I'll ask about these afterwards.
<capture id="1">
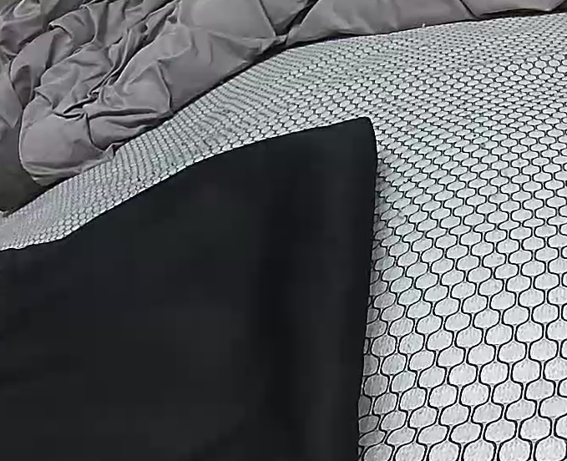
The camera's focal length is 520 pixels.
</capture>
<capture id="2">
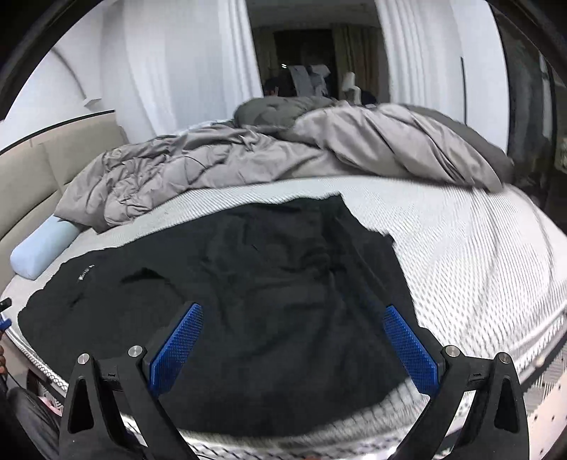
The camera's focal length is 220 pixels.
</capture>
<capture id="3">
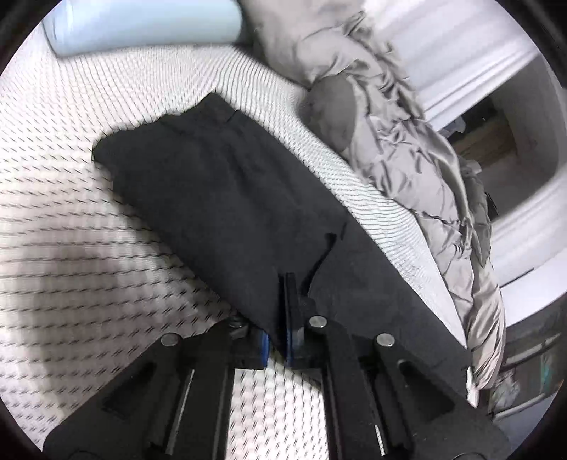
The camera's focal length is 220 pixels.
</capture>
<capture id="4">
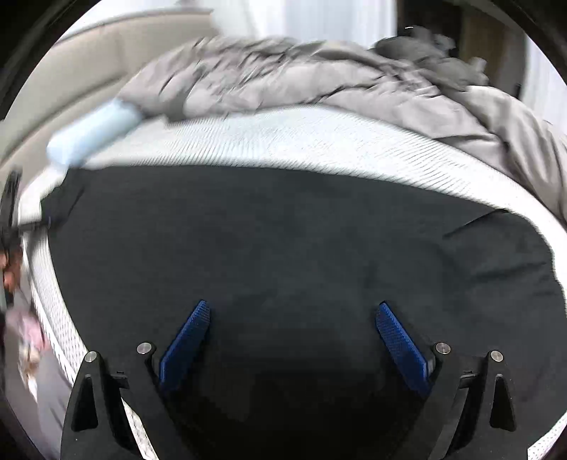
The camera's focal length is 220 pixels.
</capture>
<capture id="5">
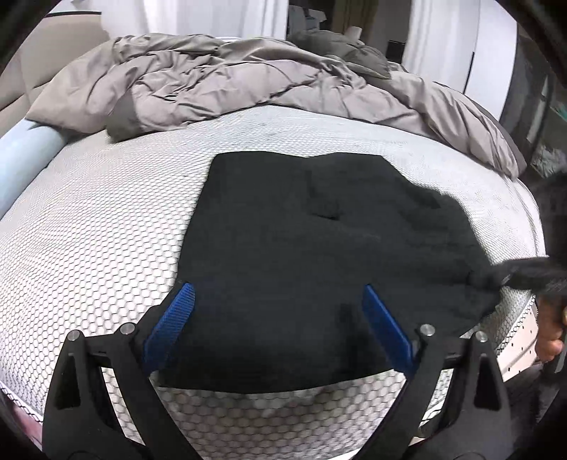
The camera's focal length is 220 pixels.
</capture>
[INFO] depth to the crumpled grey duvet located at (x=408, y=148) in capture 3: 53.2 centimetres
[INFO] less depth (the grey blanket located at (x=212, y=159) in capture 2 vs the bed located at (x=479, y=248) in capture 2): the bed
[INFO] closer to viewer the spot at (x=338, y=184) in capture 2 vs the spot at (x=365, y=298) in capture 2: the spot at (x=365, y=298) in capture 2
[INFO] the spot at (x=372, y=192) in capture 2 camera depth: 49.4 centimetres
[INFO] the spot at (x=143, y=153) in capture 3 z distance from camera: 12.3 centimetres
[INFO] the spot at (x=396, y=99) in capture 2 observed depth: 211.5 centimetres
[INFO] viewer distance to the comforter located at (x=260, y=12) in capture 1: 64.7 centimetres
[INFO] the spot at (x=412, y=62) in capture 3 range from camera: 129.1 centimetres
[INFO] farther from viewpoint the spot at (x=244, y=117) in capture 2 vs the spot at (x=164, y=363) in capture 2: the spot at (x=244, y=117) in capture 2
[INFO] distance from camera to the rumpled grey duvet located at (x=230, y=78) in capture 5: 62.7 centimetres
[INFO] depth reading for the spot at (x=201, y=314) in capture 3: 12.1 centimetres
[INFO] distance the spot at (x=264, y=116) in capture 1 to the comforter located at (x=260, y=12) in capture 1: 25.6 centimetres
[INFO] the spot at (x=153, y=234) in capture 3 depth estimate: 12.4 centimetres
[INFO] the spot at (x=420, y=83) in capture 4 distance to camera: 42.4 centimetres
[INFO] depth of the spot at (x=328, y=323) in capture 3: 7.9 centimetres
